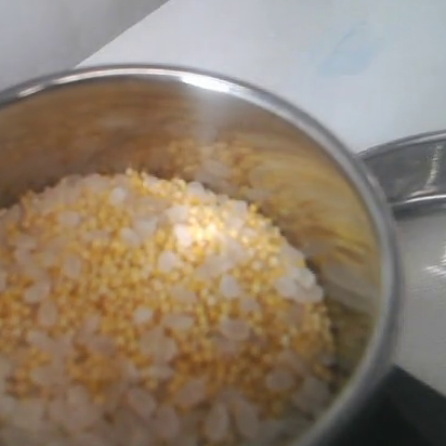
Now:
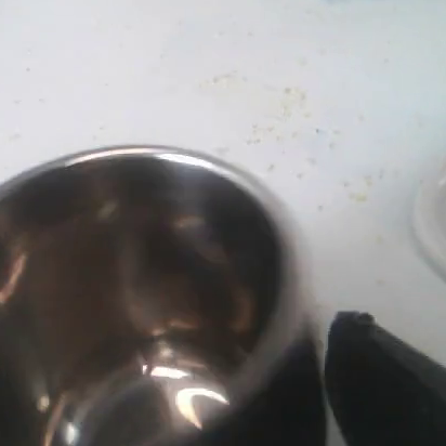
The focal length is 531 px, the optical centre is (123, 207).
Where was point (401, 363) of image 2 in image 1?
on the gripper
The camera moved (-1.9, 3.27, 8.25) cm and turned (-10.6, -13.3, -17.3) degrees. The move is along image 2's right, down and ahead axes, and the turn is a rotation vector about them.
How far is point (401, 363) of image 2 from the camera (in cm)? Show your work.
Same point in image 1: it moves with the camera, so can't triangulate
Estimated depth ≈ 9.1 cm
